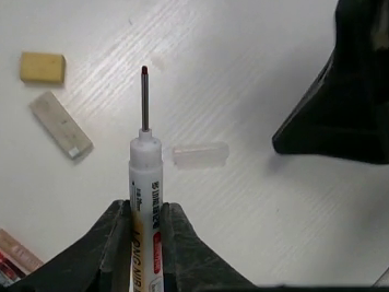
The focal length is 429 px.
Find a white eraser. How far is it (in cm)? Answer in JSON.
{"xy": [60, 125], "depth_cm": 32.9}
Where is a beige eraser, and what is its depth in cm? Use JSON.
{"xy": [42, 66], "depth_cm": 33.3}
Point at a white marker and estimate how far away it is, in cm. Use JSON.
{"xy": [145, 212], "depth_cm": 13.9}
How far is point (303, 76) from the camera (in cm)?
35.1
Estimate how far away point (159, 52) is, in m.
0.350
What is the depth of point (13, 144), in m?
0.336
